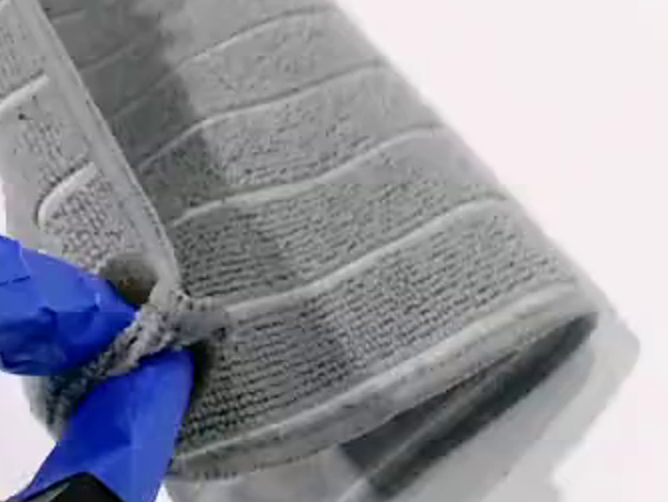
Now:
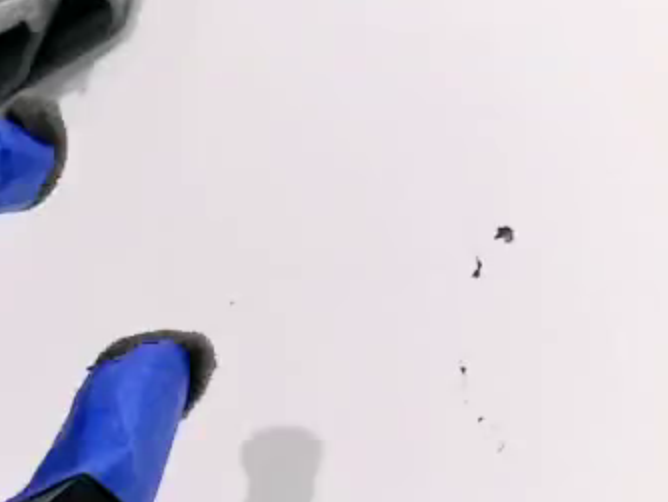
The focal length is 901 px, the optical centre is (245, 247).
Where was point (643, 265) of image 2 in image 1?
out of view
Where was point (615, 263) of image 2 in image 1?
out of view
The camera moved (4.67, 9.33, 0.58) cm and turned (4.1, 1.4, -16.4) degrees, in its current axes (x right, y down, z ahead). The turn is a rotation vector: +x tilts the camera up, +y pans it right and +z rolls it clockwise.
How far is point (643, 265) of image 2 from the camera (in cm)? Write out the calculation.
Match in image 1: out of view, so can't triangulate
Depth ≈ 13.1 cm
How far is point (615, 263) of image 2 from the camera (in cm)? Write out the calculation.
Match in image 1: out of view, so can't triangulate
Depth ≈ 13.4 cm
